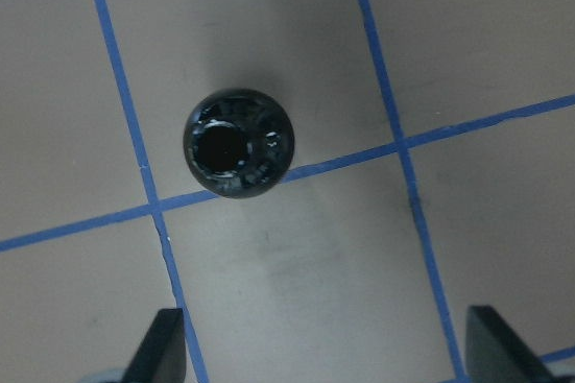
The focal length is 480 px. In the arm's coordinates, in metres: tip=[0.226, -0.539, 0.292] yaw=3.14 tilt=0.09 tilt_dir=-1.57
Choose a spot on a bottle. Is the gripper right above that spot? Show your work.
Bottle: at (238, 132)
Going straight down, the gripper lands at: (298, 203)
Gap right in the image ≈ -0.044 m
Gap up in the image ≈ 0.066 m
Image right, in the arm's axes = (cos(yaw), sin(yaw)) = (cos(3.14), sin(3.14)) = (-1.000, 0.002)
Image up, in the arm's axes = (-sin(yaw), cos(yaw)) = (-0.002, -1.000)
Move = gap right × image right + gap up × image up = -0.044 × (-1.000, 0.002) + 0.066 × (-0.002, -1.000) = (0.044, -0.066) m
Goal = tip + move = (0.226, -0.539) + (0.044, -0.066) = (0.270, -0.605) m
Length of the move = √(0.044² + (-0.066)²) = 0.079 m
Lined up (within 0.02 m)? 0.079 ≥ 0.02, so no
